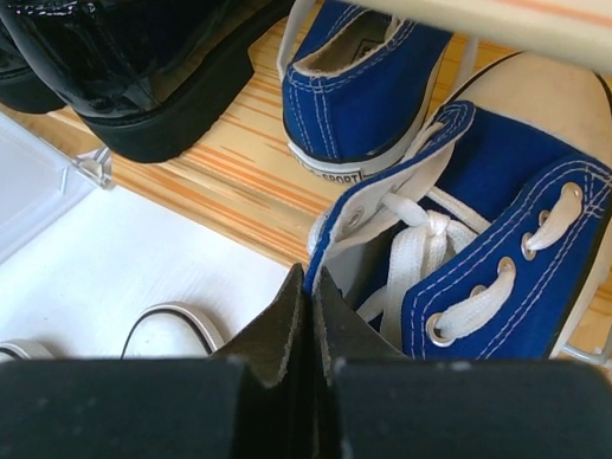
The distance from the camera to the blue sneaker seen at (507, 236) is 15.0 centimeters.
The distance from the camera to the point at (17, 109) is 27.9 centimeters.
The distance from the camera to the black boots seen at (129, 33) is 19.8 centimeters.
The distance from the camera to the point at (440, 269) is 14.5 centimeters.
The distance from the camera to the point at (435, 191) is 16.1 centimeters.
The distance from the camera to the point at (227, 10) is 22.8 centimeters.
